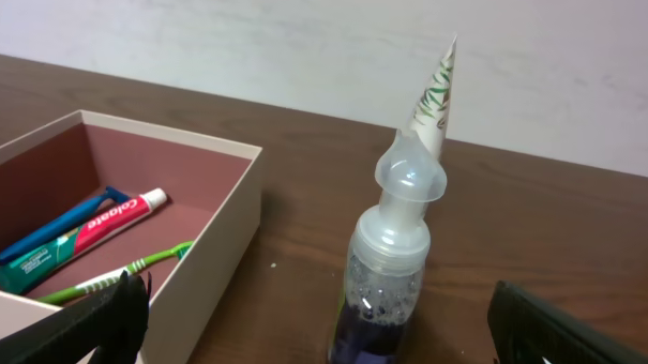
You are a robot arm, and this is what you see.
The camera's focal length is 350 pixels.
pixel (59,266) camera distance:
28.3 centimetres
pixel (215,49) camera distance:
58.1 centimetres
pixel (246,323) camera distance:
27.2 centimetres
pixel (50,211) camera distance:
31.2 centimetres
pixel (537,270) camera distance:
36.4 centimetres
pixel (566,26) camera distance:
48.0 centimetres
